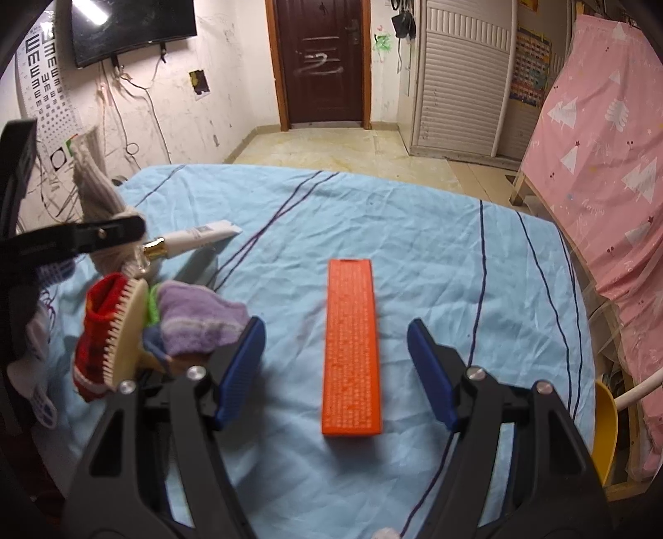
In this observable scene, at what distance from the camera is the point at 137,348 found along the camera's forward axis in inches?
3.42

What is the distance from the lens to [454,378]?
0.236ft

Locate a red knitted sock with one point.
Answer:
(97, 332)

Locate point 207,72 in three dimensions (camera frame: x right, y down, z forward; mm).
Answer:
(-925, -1361, 1288)

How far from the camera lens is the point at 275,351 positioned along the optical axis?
0.129 metres

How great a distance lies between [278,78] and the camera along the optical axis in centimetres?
188.7

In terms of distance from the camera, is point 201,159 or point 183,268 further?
point 201,159

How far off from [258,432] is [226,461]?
25 millimetres

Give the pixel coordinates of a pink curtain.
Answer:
(601, 145)

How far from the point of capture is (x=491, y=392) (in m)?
0.061

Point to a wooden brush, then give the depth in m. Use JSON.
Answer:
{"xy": [127, 336], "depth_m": 0.078}

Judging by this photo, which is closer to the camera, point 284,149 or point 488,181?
point 488,181

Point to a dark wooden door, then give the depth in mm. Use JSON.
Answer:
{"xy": [323, 62], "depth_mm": 1810}

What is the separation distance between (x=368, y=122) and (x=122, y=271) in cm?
250.8

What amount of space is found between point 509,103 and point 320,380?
225.6 cm

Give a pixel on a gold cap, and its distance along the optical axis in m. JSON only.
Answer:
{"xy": [155, 248], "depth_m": 0.141}

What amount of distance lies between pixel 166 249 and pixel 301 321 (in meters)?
0.104

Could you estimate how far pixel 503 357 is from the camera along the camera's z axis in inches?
4.57

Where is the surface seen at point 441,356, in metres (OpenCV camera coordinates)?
(0.039, 0.035, 0.084)

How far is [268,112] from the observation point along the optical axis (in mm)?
2176

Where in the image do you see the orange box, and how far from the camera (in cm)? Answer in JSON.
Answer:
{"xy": [352, 348], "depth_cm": 10.6}

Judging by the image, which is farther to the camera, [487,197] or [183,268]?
[487,197]

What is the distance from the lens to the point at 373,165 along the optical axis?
5.697 ft
